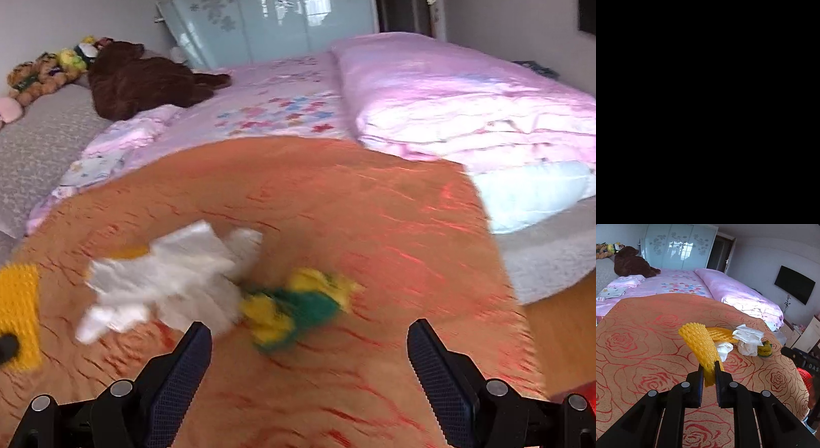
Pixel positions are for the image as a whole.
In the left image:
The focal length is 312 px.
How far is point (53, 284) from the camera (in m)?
0.252
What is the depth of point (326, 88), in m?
1.072
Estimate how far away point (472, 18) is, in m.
2.367
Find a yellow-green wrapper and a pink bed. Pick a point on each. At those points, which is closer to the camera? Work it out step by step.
Yellow-green wrapper: pixel (298, 310), depth ≈ 16.6 cm
Pink bed: pixel (438, 107), depth ≈ 56.1 cm
Comparison: 16.6 < 56.1
Answer: yellow-green wrapper
